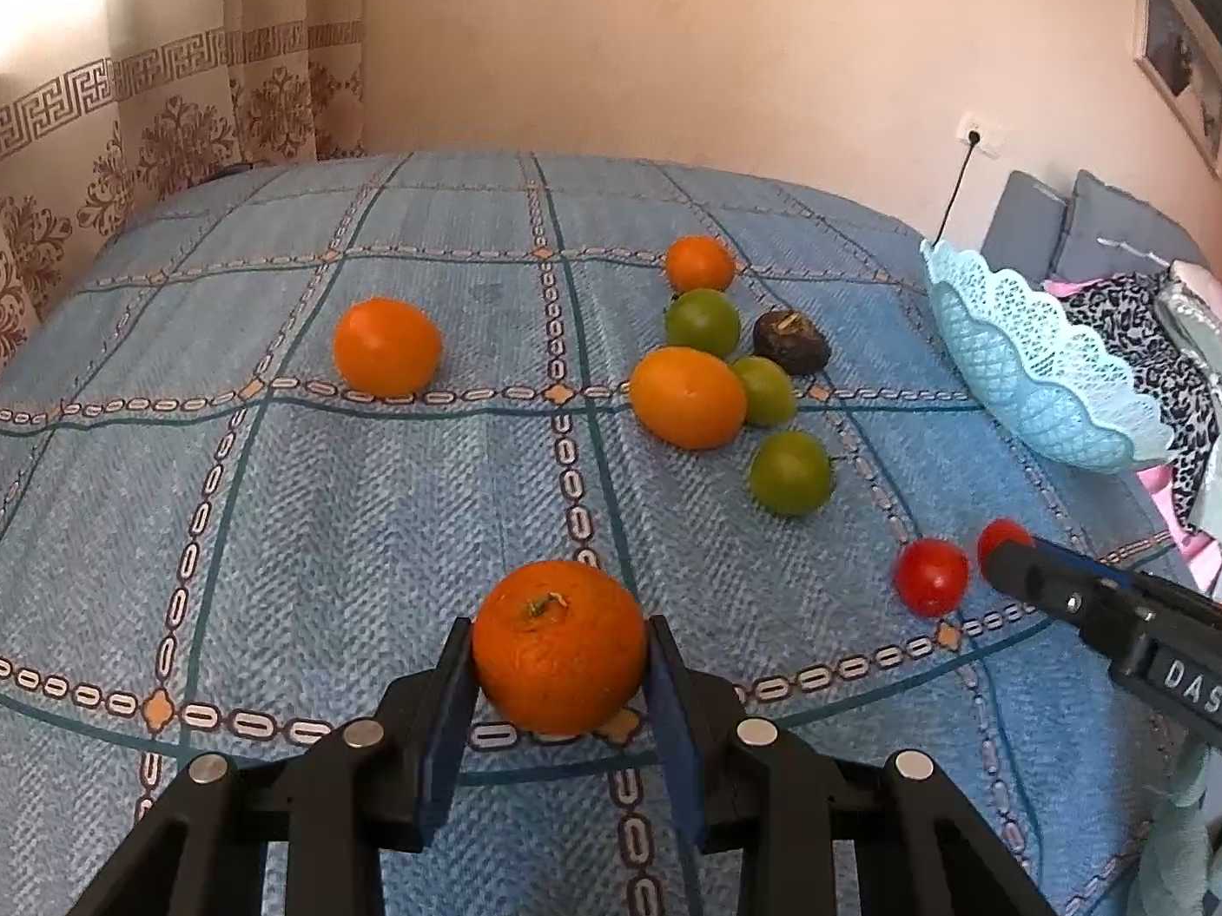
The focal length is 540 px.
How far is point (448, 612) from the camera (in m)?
0.15
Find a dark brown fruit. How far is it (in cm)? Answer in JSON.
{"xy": [792, 344], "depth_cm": 22.7}
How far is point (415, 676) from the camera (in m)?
0.09
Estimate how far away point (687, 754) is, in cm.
7.5
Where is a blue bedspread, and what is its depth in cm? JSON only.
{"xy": [132, 487], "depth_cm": 15.4}
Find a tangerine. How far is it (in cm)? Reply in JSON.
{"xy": [559, 645], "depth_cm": 9.8}
